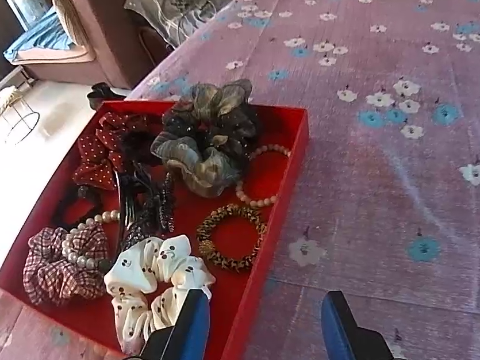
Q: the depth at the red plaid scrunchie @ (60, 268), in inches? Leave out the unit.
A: 9.7
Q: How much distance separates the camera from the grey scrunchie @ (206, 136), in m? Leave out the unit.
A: 0.291
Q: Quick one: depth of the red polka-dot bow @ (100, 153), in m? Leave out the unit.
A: 0.324
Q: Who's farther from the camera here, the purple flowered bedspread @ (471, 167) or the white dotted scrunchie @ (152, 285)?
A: purple flowered bedspread
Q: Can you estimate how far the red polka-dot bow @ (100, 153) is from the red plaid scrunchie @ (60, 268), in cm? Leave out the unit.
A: 12.8
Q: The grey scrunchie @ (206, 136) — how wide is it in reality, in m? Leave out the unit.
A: 0.085
